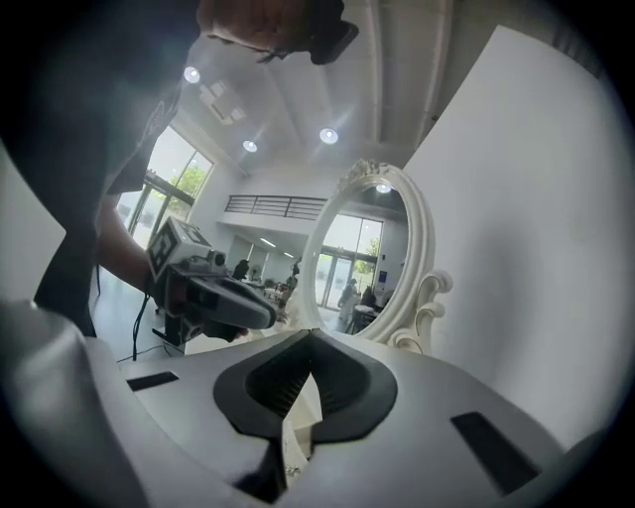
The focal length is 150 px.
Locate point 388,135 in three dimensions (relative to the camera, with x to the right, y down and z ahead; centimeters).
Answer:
(209.4, -343.9, 347.2)

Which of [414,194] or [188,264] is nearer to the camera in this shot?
[188,264]

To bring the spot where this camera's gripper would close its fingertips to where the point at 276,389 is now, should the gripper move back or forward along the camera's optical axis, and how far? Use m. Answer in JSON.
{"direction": "back", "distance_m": 0.042}

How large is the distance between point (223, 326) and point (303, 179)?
547.8cm

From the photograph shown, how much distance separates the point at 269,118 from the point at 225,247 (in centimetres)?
476.2

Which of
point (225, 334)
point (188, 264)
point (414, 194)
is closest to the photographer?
point (188, 264)

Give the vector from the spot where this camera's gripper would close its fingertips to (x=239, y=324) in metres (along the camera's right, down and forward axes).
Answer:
(-0.075, 0.024, 0.033)

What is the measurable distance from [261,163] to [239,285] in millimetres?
6341

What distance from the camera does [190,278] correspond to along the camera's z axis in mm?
138

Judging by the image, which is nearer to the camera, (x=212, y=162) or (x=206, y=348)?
(x=206, y=348)

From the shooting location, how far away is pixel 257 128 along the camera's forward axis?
3750 mm

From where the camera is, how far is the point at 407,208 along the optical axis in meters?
0.341

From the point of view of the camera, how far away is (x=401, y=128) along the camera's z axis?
3.186 m

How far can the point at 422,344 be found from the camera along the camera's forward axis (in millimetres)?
223

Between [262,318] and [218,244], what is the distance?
6.126 metres

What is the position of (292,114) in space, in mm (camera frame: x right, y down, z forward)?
(-711, -3954, 3346)

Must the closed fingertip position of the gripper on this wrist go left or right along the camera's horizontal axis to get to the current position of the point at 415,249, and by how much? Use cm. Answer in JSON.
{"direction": "right", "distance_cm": 22.2}

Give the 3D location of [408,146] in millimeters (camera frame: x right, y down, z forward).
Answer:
(2782, -3242, 3569)

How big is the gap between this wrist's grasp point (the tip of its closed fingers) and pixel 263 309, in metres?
0.073

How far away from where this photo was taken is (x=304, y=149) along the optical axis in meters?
4.360

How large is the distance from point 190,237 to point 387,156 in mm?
5493

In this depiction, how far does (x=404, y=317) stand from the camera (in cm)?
26.8

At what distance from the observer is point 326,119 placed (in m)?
3.384

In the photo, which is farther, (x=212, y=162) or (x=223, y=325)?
(x=212, y=162)

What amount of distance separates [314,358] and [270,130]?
5.617m

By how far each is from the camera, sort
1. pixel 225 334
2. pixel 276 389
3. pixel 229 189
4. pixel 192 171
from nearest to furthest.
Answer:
1. pixel 276 389
2. pixel 225 334
3. pixel 192 171
4. pixel 229 189

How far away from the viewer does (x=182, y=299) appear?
0.134 m
